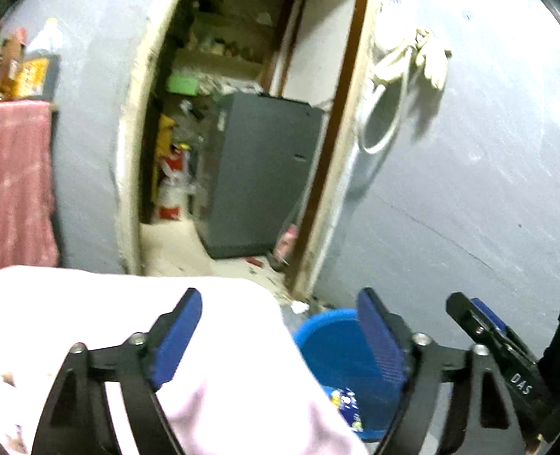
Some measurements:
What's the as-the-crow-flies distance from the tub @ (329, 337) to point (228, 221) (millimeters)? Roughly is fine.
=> 831 mm
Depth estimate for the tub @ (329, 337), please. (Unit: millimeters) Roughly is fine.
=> 429 mm
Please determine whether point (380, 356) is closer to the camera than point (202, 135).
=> yes
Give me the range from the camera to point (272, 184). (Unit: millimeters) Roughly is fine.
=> 1153 mm
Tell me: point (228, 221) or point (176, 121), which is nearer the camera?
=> point (228, 221)
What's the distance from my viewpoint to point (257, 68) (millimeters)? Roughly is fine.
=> 1611 mm
